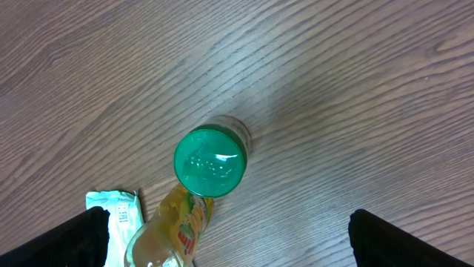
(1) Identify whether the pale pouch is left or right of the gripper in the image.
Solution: Left
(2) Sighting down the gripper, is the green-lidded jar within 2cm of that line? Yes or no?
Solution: No
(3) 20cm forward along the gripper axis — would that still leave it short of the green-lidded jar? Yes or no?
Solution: No
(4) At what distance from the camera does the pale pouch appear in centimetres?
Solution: Around 30.9cm
